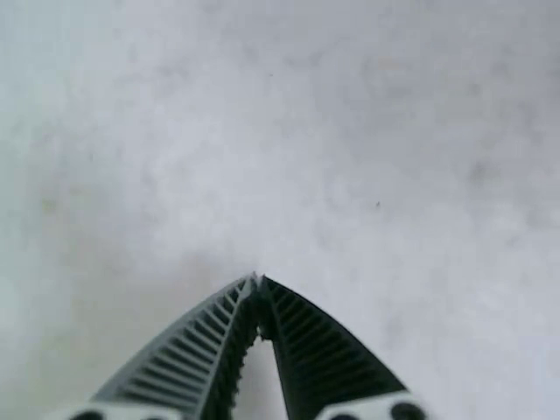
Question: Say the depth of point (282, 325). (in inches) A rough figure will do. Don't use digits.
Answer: four inches

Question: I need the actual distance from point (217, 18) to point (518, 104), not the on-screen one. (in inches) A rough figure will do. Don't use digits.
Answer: four inches

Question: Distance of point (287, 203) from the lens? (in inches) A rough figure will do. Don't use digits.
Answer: five inches

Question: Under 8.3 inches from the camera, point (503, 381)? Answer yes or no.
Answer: yes

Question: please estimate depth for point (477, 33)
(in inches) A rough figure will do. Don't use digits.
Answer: five inches

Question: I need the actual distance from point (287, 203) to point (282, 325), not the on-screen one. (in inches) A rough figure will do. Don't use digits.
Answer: two inches

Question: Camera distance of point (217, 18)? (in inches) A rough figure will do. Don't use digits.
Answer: six inches

